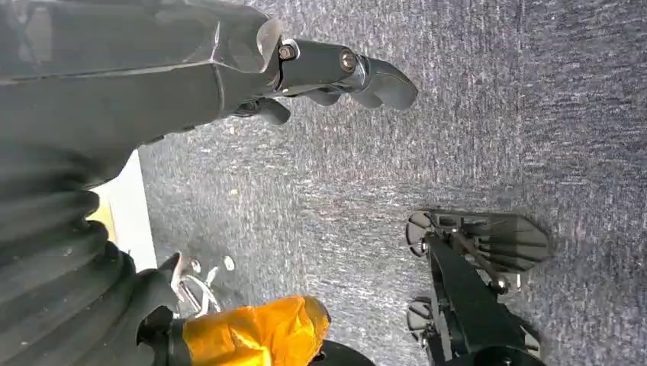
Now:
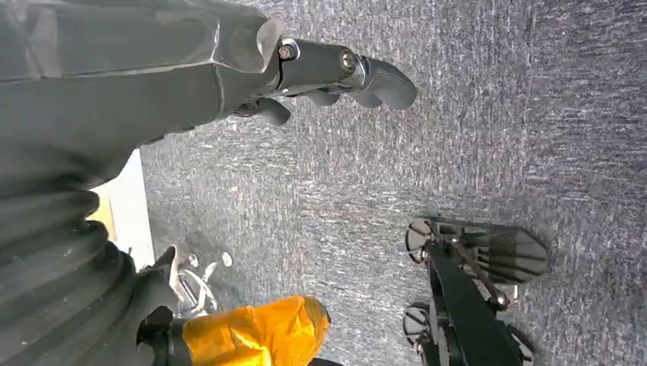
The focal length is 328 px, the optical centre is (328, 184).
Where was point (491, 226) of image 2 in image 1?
[491, 215]
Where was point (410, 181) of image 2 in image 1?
[408, 174]
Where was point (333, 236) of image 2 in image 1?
[334, 234]
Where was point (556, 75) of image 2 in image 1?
[548, 60]
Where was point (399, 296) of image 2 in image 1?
[402, 291]
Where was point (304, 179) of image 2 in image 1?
[302, 178]
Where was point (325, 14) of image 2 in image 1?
[317, 13]
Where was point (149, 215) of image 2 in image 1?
[150, 223]
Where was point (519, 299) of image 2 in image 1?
[522, 287]
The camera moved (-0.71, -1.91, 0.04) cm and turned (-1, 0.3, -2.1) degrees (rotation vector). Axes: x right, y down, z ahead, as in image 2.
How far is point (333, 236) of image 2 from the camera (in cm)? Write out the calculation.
In image 1: (334, 234)
Lens distortion: small
Without the rotation = (334, 234) rotated by (1, -0.3, 2.1) degrees = (331, 228)
Parallax in y = 228 − 236 = -8 px, too small to triangulate
Estimated depth ≈ 77.6 cm
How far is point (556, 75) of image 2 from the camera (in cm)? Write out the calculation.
In image 1: (548, 60)
Lens distortion: small
Without the rotation = (548, 60) rotated by (1, -0.3, 2.1) degrees = (551, 62)
Parallax in y = 62 − 75 = -13 px
Pixels from centre = 62 − 184 = -122 px
Depth = (focal length × move down − pixels from centre × move ahead) / parallax = (328 × (-1.91) − (-122) × 0.04) / (-13) = (-626.48 − (-4.88)) / (-13) = -621.6 / (-13) = 47.8 cm
